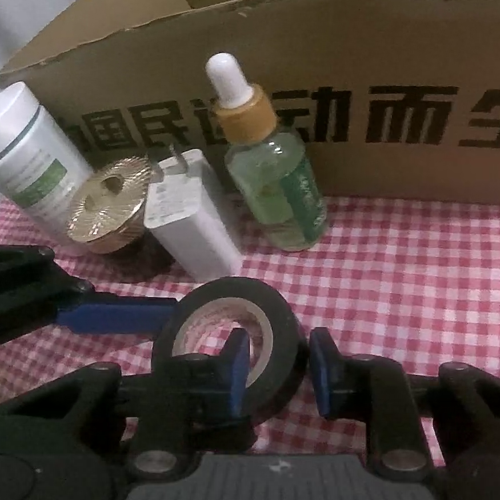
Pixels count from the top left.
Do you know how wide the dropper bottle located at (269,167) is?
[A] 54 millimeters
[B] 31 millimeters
[B] 31 millimeters
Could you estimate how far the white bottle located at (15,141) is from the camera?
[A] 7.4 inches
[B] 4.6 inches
[A] 7.4 inches
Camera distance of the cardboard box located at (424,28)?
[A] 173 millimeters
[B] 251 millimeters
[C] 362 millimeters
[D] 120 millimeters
[D] 120 millimeters
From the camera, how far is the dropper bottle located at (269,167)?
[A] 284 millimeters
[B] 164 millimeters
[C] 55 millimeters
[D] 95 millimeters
[B] 164 millimeters
